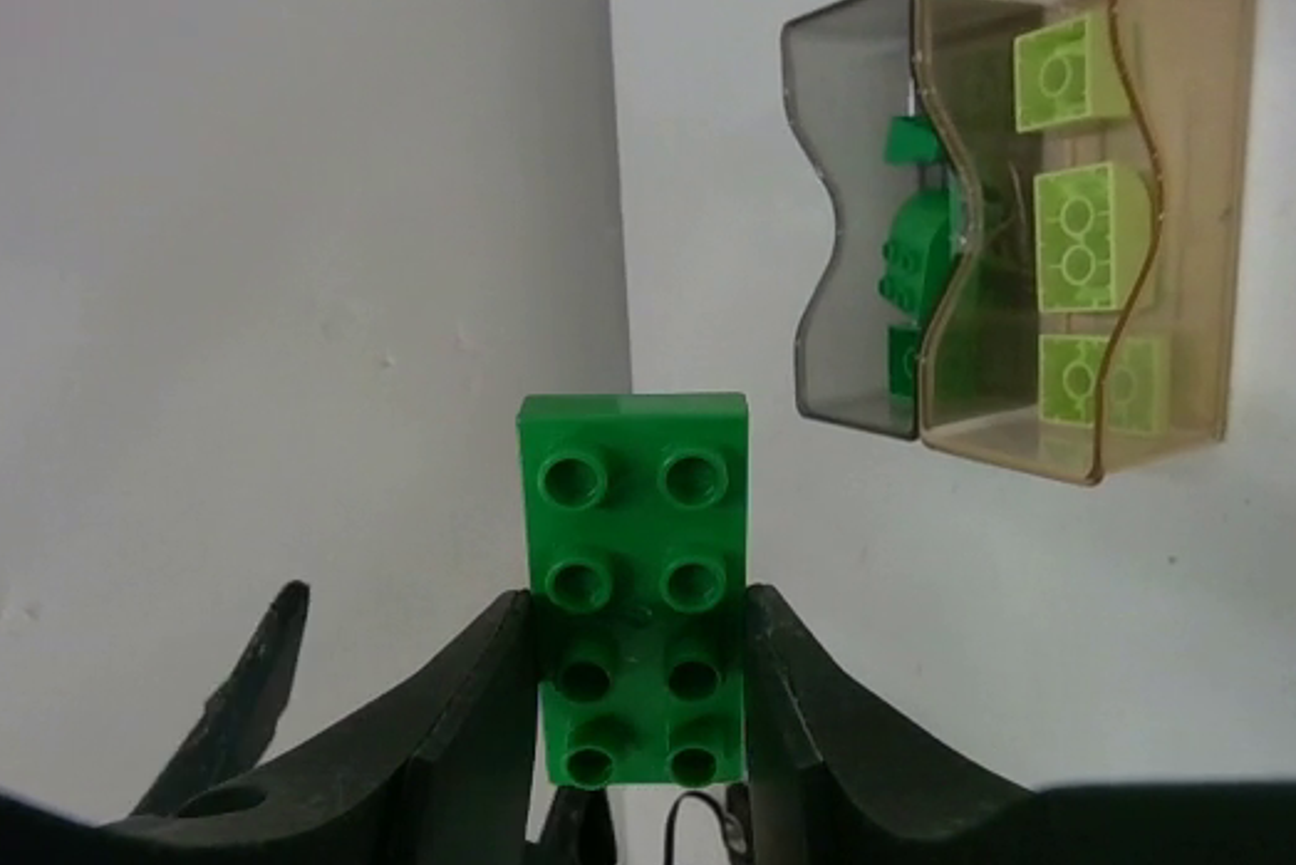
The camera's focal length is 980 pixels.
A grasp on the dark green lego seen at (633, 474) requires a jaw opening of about 1.2 inches.
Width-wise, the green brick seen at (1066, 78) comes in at 1.3 inches.
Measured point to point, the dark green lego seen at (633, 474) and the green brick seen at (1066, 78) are 10.5 inches apart.
